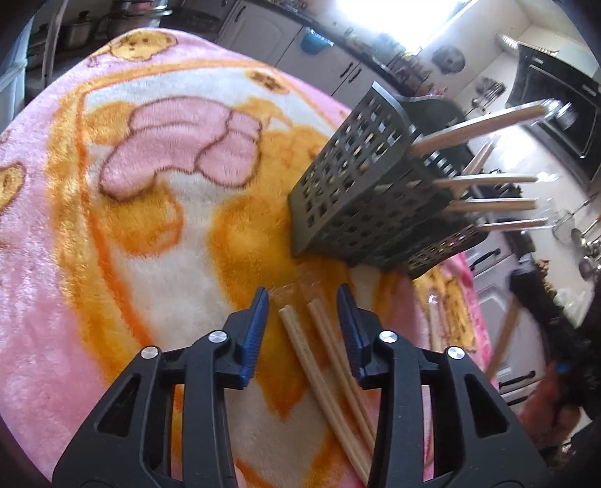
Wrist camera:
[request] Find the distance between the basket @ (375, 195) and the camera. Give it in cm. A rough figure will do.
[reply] 13 cm from the camera.
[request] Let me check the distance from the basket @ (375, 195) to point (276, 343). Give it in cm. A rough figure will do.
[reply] Looks like 11 cm.
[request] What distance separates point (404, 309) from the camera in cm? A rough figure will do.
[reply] It's roughly 22 cm from the lens.
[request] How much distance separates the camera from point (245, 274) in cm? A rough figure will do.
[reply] About 14 cm.
